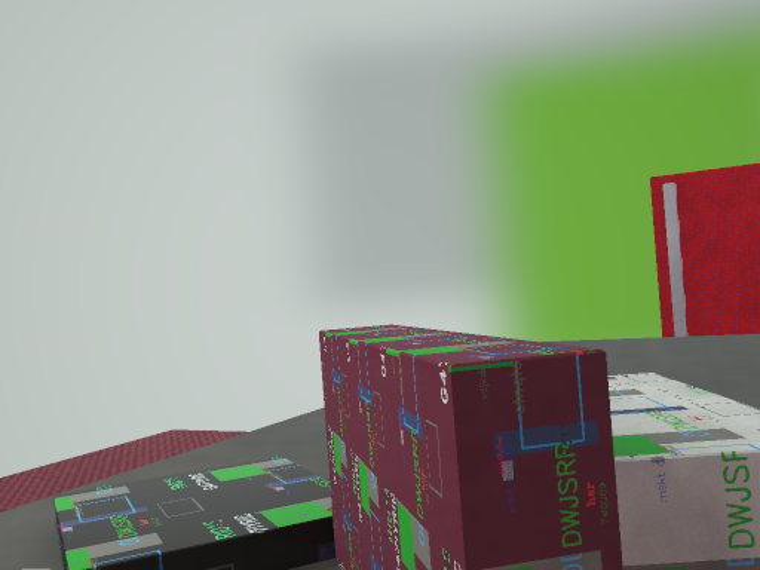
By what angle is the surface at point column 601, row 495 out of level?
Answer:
approx. 90°
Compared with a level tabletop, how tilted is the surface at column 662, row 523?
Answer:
approx. 90°
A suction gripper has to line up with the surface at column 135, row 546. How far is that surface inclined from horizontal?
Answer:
approx. 0°
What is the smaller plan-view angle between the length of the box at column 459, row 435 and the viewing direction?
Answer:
approx. 13°
